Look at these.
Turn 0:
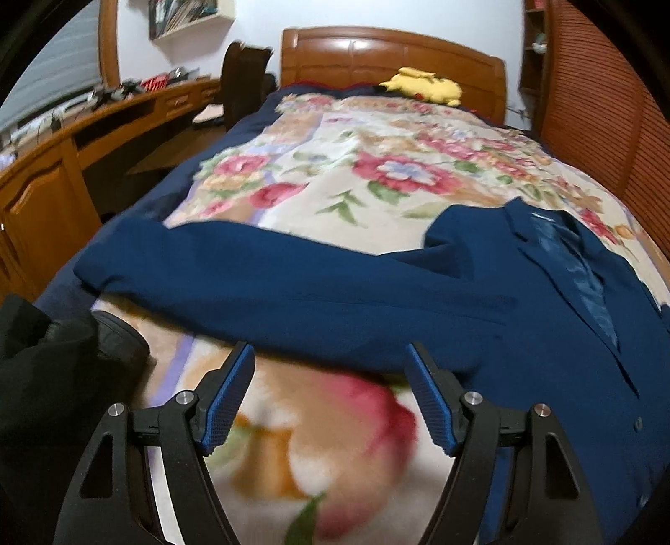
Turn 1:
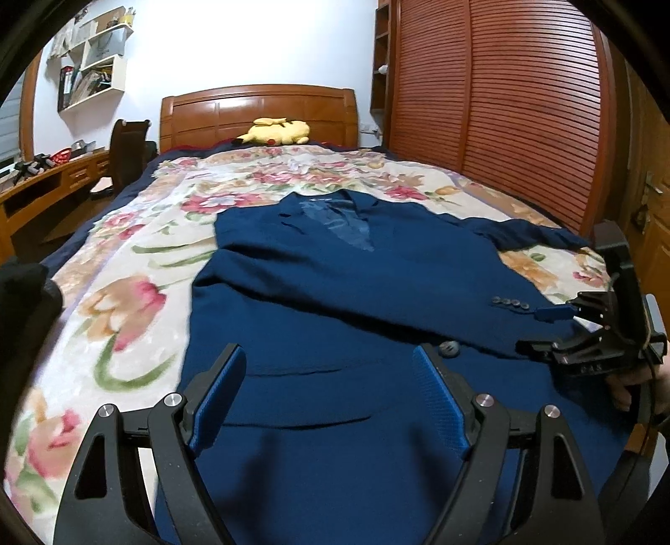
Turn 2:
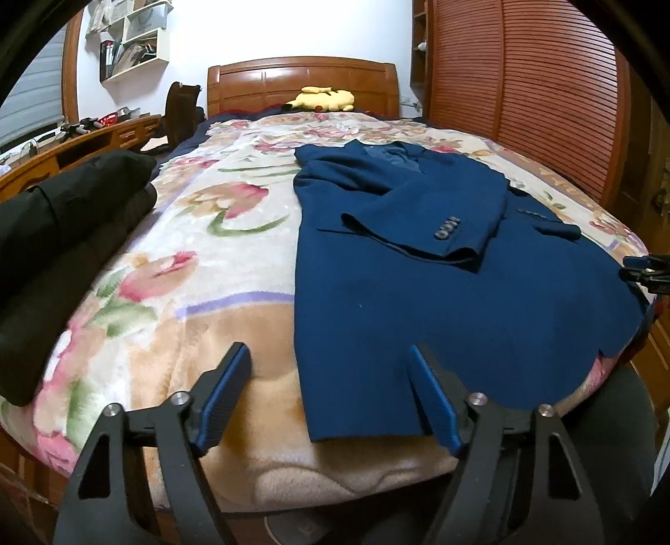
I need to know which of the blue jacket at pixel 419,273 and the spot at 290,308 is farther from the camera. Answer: The blue jacket at pixel 419,273
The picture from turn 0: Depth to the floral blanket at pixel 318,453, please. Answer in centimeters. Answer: About 11.9cm
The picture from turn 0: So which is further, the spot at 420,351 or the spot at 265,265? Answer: The spot at 265,265
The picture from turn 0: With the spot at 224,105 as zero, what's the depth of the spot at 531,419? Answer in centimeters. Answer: About -63.6cm
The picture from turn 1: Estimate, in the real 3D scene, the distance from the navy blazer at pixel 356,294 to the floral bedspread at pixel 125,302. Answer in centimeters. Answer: About 27.3cm
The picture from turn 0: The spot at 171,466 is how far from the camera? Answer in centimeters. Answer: About 4.2cm
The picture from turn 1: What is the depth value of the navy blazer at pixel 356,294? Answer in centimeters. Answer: About 24.4cm
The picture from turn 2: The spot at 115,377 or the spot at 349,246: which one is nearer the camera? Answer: The spot at 115,377
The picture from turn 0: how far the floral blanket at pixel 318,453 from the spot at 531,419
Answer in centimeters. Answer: About 10.7cm
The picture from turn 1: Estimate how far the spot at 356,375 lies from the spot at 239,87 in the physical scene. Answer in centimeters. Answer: About 180.3cm
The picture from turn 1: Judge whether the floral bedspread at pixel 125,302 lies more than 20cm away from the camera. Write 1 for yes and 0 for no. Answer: 1
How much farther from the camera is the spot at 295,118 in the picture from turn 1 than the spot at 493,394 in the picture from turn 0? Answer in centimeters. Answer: 131.6cm
